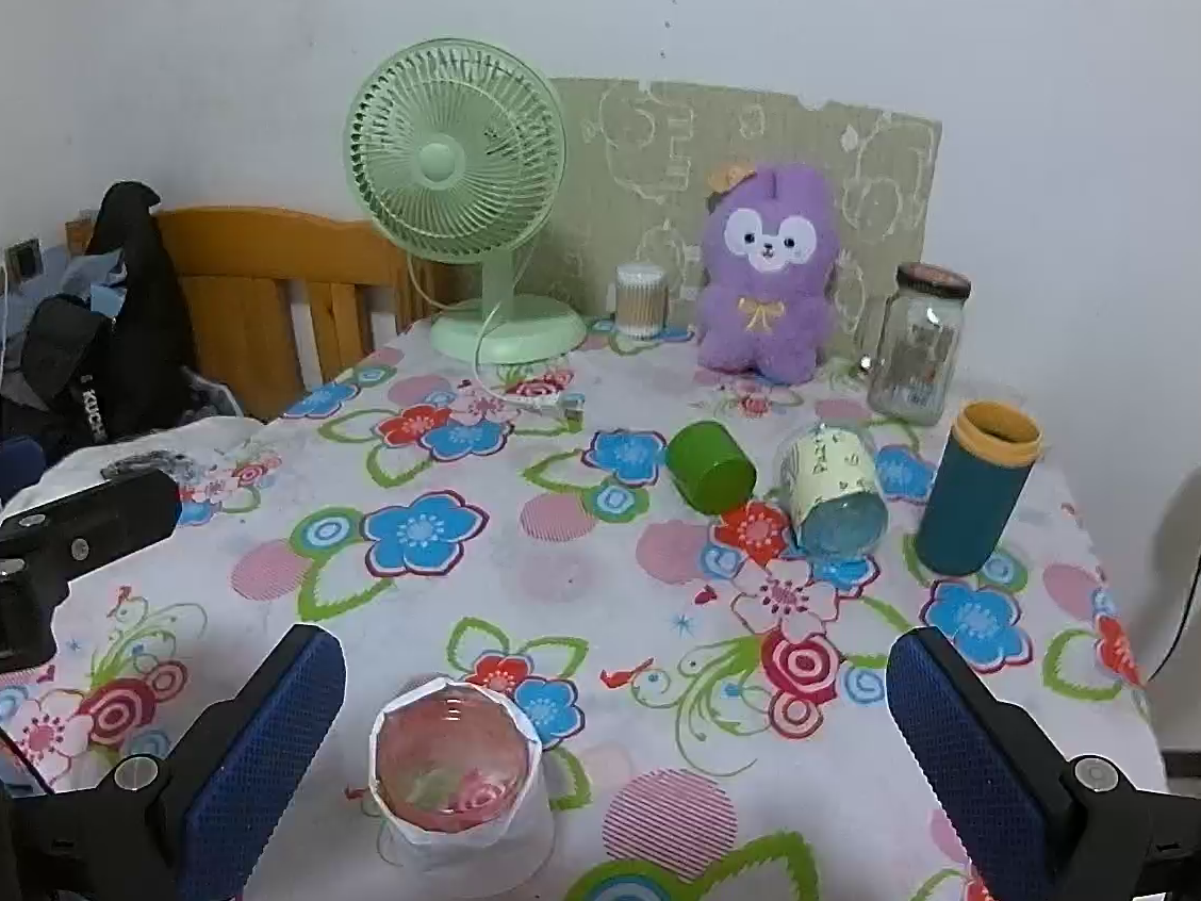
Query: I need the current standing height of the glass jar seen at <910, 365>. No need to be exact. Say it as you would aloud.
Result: Fourteen centimetres.
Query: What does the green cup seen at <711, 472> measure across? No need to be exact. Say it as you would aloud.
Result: Five centimetres.
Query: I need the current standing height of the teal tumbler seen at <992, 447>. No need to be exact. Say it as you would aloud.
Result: Eleven centimetres.
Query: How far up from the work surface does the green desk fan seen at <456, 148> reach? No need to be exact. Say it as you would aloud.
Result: Thirty centimetres.
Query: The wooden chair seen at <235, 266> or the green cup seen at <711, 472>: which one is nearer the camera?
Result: The green cup.
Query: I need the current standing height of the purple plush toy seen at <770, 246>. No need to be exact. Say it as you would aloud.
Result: Nineteen centimetres.
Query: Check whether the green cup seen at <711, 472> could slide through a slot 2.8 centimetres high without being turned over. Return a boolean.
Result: False
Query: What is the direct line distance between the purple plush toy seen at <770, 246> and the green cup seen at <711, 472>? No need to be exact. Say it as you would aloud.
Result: Twenty-nine centimetres.
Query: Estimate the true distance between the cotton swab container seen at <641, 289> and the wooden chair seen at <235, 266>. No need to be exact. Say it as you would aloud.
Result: Sixty-five centimetres.
